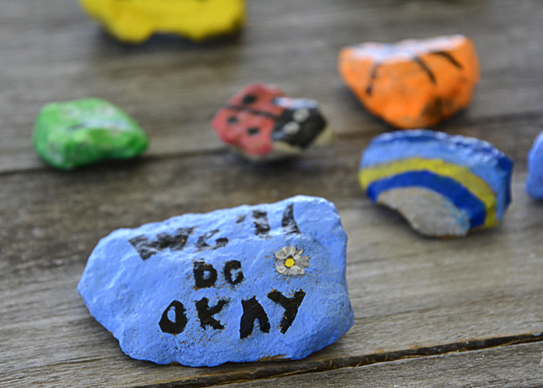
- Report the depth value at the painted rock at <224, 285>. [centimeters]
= 27.7
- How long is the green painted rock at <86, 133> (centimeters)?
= 4.4
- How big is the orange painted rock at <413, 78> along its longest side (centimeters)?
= 5.6
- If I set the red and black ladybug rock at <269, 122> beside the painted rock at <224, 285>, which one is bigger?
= painted rock
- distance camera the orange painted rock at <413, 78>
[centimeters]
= 37.3
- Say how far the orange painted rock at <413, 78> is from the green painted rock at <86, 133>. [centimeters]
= 13.4
